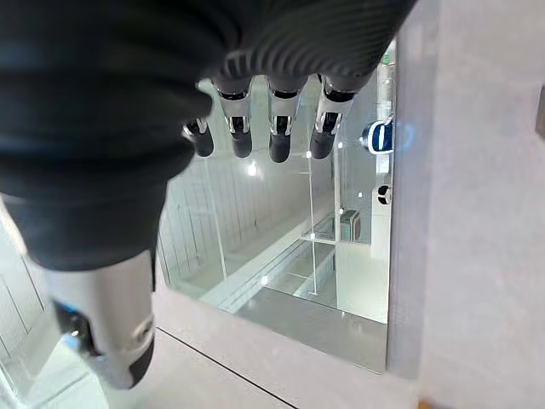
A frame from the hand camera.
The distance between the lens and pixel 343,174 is 17 inches.
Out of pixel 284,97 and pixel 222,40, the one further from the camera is pixel 284,97.
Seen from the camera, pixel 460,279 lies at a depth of 15 inches.
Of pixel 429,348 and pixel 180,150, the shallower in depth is pixel 180,150.
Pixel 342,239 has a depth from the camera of 18 inches.
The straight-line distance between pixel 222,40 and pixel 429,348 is 20 inches.
